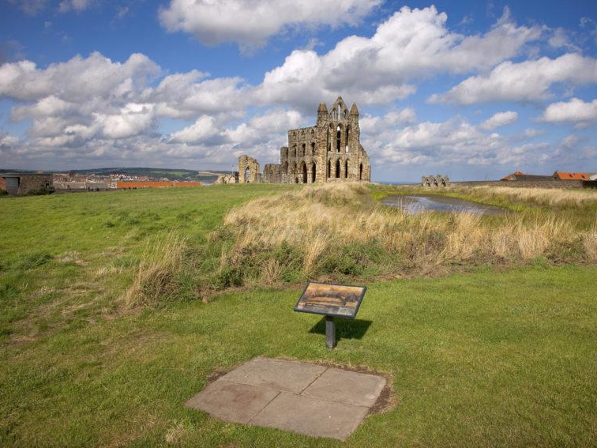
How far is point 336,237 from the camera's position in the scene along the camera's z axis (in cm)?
1049

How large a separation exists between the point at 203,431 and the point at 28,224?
14.1 metres

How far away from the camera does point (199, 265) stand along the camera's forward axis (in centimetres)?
872

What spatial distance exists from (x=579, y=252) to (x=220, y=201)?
611 inches

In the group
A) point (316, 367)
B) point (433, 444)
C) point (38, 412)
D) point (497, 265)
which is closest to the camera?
point (433, 444)

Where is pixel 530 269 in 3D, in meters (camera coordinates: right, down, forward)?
(5.48, 1.06, 9.79)

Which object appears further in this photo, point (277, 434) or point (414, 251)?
point (414, 251)

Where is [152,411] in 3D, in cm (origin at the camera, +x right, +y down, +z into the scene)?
(-143, 182, 412)

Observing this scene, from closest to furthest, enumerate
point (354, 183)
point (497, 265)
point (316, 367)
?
point (316, 367), point (497, 265), point (354, 183)

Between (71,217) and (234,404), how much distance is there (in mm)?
14760

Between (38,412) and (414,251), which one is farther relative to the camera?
(414,251)

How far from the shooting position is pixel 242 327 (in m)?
6.33

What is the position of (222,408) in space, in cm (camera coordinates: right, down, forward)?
(-75, 183, 418)

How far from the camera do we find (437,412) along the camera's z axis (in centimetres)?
393

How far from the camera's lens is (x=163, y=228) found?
45.5 ft

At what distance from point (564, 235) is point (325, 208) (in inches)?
299

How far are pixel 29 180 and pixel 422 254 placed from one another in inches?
2016

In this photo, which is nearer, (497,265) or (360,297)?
(360,297)

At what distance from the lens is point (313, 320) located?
6684mm

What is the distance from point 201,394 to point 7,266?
273 inches

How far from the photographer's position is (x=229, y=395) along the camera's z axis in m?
4.41

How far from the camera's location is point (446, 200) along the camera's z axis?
2674 centimetres

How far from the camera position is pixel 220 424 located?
389cm
